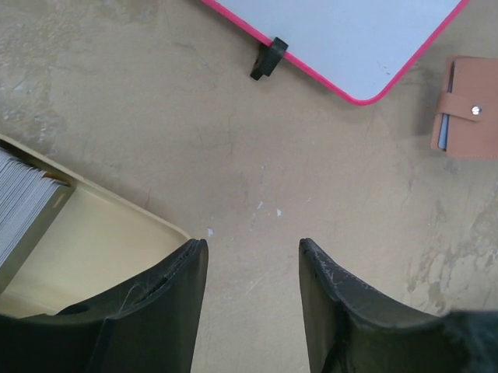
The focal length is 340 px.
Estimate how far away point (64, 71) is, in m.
0.243
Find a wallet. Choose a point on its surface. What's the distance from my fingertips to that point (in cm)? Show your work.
Where the fingertips would meet: pixel (252, 246), depth ≈ 14.8 cm
Wallet: pixel (485, 81), depth ≈ 34.5 cm
Ahead = object depth - fingertip depth = 34.5 - 14.8 = 19.7 cm
Right of the fingertips ≈ 23.4 cm
Down from the fingertips ≈ -13.8 cm
Total distance = √(ahead² + right² + down²) = √(19.7² + 23.4² + (-13.8)²) = 33.6 cm
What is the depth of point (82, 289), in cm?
25.3
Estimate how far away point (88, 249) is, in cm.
25.4
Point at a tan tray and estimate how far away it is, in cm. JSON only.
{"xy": [107, 240], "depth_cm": 26.0}
